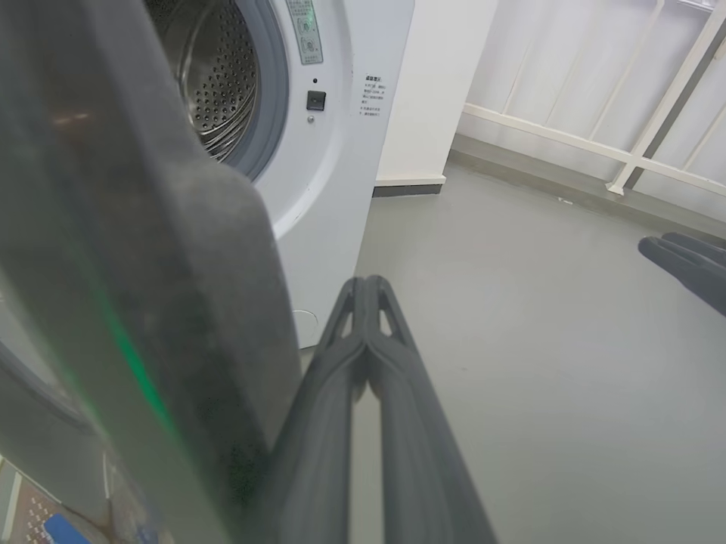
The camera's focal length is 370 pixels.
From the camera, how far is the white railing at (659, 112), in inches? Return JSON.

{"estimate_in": 57.5}

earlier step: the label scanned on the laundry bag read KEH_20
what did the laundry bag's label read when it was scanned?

the label read KEH_20.

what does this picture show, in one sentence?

a robot gripper's view of a white front-loading washer or dryer standing on a grey floor, with a white railing in the background.

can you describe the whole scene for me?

a gripper with dark grey fingers is pointing out over a smooth grey floor. a white front-loading machine with a perforated metal drum is at the upper left, partly hidden by a blurry grey panel close to the camera. a white railing runs along the upper right, and another dark grey tip pokes in from the right edge.

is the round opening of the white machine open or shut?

open

